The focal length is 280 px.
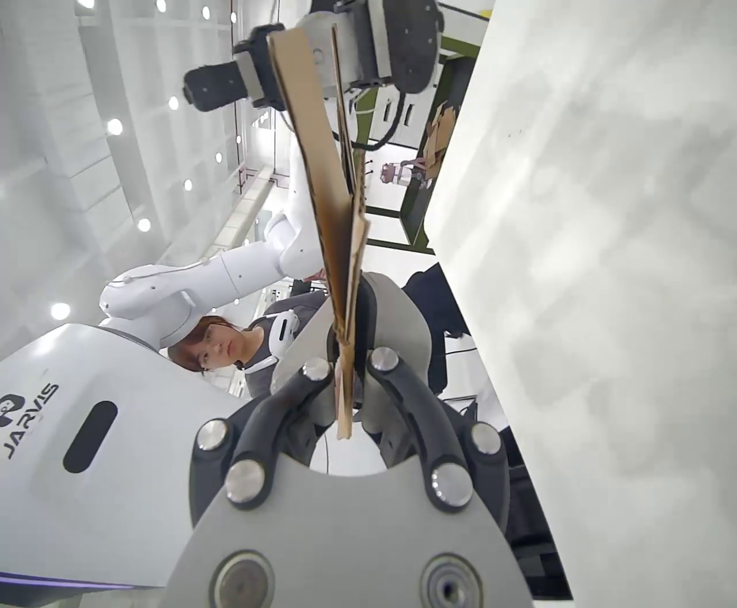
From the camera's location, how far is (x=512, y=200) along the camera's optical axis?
341 millimetres

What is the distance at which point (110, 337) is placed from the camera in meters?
0.339

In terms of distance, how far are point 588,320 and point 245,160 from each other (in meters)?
7.703

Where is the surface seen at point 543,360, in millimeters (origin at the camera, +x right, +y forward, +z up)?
(191, 273, -71)

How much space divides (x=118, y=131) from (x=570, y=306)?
5.653m

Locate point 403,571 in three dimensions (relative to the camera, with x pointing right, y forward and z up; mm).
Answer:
(8, 45, -50)

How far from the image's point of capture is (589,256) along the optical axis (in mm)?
230

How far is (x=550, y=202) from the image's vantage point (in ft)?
0.916

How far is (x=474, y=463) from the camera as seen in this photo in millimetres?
64

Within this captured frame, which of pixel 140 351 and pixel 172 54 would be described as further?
pixel 172 54

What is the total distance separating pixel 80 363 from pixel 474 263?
517 mm

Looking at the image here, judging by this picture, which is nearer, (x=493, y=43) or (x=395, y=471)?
(x=395, y=471)

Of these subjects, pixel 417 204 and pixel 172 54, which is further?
pixel 172 54

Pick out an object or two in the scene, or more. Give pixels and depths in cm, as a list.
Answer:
- cardboard [327, 190]: 7.5 cm

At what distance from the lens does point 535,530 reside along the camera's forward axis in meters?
0.517

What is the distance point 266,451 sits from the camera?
0.062 meters

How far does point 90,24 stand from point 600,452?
5.901 metres

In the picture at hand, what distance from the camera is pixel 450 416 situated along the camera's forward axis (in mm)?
77
